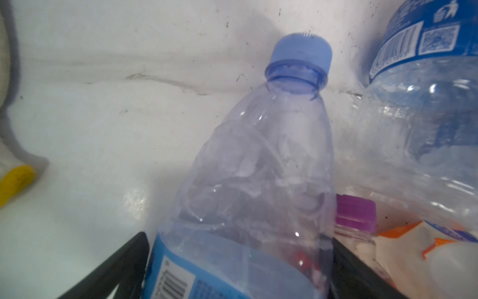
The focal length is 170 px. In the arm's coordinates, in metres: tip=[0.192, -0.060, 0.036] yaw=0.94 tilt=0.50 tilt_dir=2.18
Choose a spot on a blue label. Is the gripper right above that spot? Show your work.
Blue label: at (432, 28)
Where the gripper would land: (227, 225)
Gap right in the image ≈ 0.097 m
Gap up in the image ≈ 0.106 m
Image right, in the arm's axes = (cos(yaw), sin(yaw)) = (cos(0.94), sin(0.94)) = (0.590, 0.808)
Image up, in the arm's axes = (-sin(yaw), cos(yaw)) = (-0.808, 0.590)
Move = gap right × image right + gap up × image up = 0.097 × (0.590, 0.808) + 0.106 × (-0.808, 0.590) = (-0.028, 0.141) m
Target = tip + move = (0.192, -0.060) + (-0.028, 0.141) = (0.164, 0.081) m
Length of the move = √((-0.028)² + 0.141²) = 0.144 m
Lined up (within 0.02 m)? 0.144 ≥ 0.02, so no
